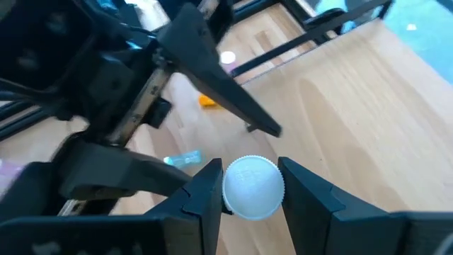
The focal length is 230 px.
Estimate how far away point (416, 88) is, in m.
0.24
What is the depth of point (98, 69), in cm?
11.5
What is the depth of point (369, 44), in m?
0.26
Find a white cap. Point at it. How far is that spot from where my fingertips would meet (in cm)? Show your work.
Where the fingertips would meet: pixel (253, 166), depth: about 10.9 cm
White cap: pixel (252, 184), depth: about 9.5 cm
Ahead = object depth - fingertip depth = 9.5 - 10.9 = -1.4 cm
Right of the fingertips: about -0.2 cm
Down from the fingertips: about 0.5 cm
Distance = sqrt(ahead^2 + right^2 + down^2) = sqrt((-1.4)^2 + (-0.2)^2 + 0.5^2) = 1.5 cm
